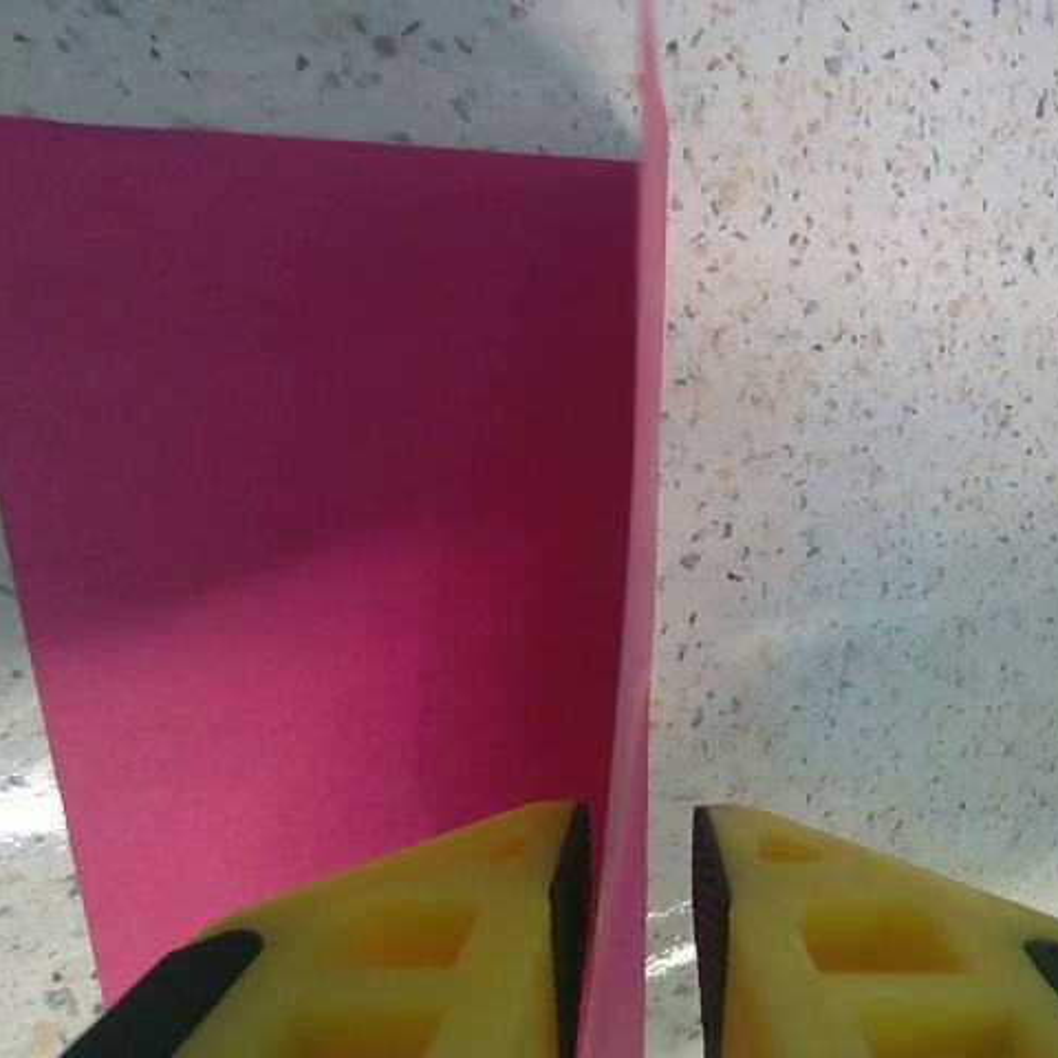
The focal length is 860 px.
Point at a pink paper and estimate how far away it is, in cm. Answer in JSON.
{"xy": [314, 397], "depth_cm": 12.2}
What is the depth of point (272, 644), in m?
0.127
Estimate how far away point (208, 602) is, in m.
0.121
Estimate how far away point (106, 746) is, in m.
0.119
